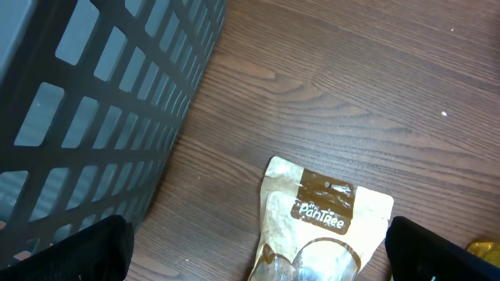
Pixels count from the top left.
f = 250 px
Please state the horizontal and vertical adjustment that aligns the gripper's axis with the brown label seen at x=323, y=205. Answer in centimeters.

Shift 9 cm right and 13 cm down.

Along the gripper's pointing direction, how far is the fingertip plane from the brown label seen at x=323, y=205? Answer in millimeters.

167 mm along the approach axis.

